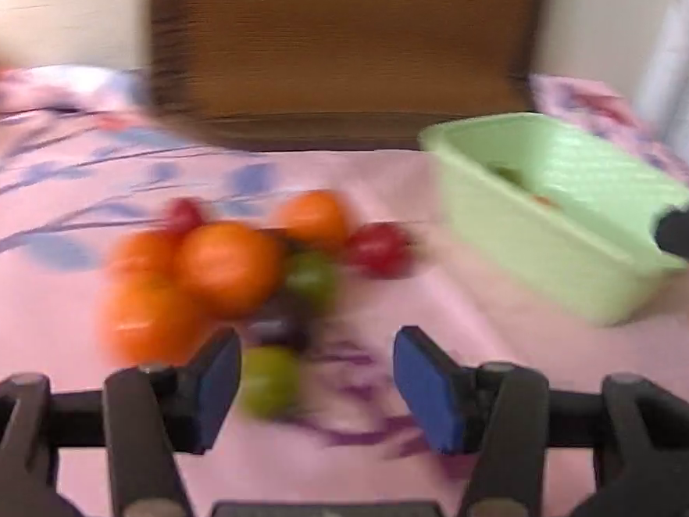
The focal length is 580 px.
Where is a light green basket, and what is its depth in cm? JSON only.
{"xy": [587, 251], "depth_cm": 26.7}
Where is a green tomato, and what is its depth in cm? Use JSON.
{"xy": [270, 368], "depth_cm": 19.8}
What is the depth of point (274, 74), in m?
0.470
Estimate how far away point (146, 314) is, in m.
0.200
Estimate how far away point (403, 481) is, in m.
0.190
